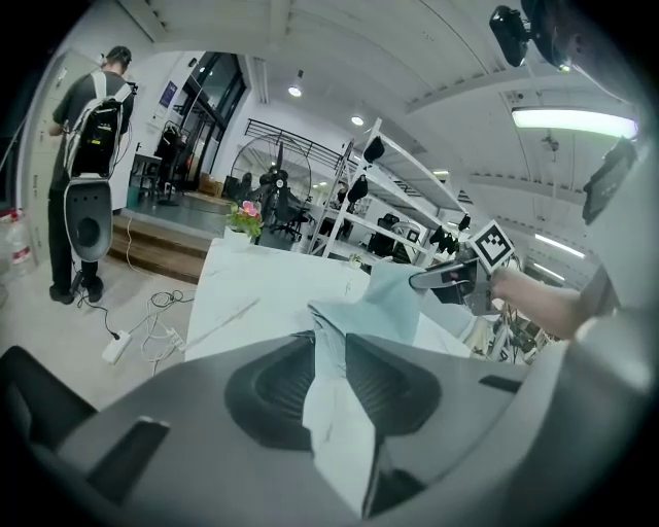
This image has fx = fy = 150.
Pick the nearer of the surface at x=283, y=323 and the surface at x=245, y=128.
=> The surface at x=283, y=323
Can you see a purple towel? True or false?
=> False
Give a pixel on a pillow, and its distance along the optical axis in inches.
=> Pillow not found
